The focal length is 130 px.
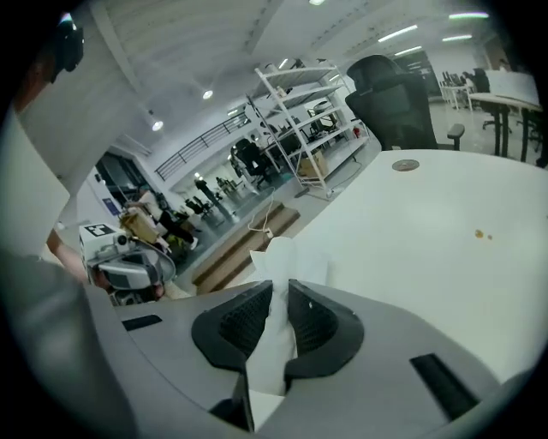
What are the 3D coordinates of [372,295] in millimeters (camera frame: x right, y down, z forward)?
(88, 73, 97)

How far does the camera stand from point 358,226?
168 mm

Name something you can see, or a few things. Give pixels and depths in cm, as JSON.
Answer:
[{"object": "white tissue", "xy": [282, 256], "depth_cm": 13.9}]

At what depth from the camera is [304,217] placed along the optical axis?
1747mm

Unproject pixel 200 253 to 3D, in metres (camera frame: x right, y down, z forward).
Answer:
(-1.433, 0.635, 2.095)

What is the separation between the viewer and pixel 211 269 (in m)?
1.691

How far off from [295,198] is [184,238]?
2764mm

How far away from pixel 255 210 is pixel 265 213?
0.306 m

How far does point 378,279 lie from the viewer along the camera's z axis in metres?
0.104

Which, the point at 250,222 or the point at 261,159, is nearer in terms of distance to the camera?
the point at 250,222

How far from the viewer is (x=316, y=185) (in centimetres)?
221.8

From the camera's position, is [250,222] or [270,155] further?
[270,155]

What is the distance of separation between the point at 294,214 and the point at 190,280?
1942 millimetres

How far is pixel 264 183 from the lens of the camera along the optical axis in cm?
317.2

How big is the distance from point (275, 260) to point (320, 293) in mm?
65

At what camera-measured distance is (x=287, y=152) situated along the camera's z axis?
2.310 meters

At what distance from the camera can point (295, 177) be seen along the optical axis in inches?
94.68

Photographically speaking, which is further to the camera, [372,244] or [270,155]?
[270,155]
